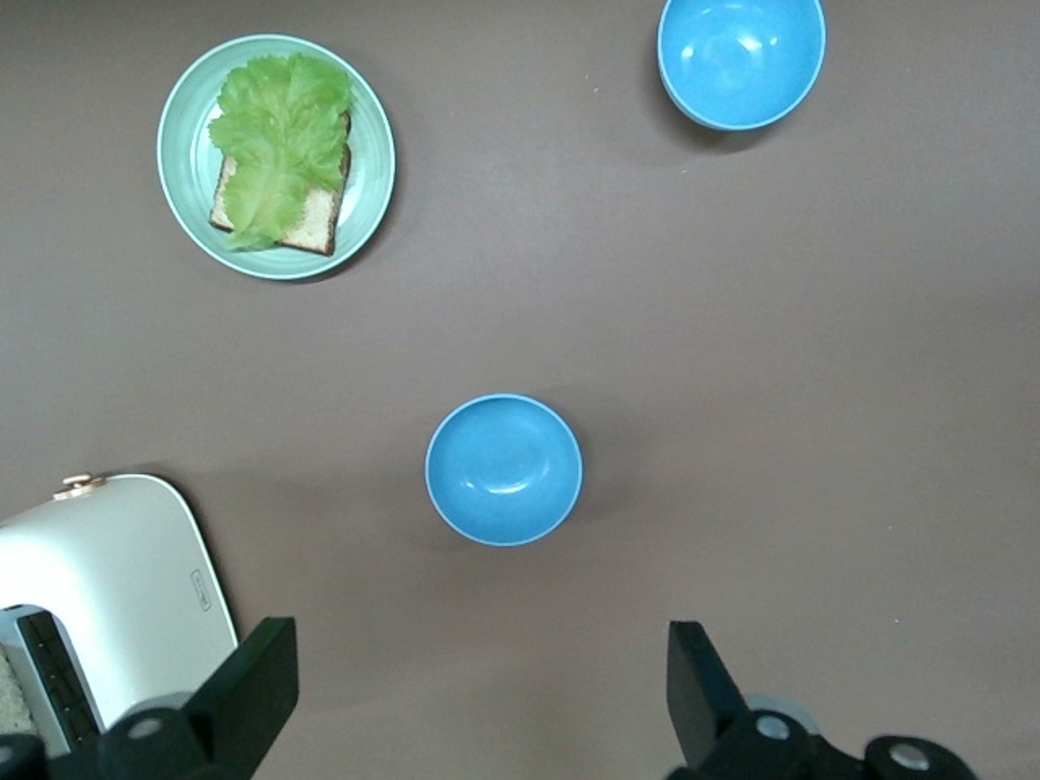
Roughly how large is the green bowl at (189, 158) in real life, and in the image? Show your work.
True span ≈ 20.2 cm
Opposite edges: (276, 34), (276, 278)
Span in pixels = 278 − 34 = 244 px
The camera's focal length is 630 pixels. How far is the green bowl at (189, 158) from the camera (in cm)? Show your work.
Distance = focal length × true span ÷ span in pixels = 630 × 20.2 ÷ 244 = 52.2 cm
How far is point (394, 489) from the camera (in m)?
0.597
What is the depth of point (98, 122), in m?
0.544
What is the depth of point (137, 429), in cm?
58.3
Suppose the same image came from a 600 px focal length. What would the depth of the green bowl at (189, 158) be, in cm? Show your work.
Distance = focal length × true span ÷ span in pixels = 600 × 20.2 ÷ 244 = 49.7 cm
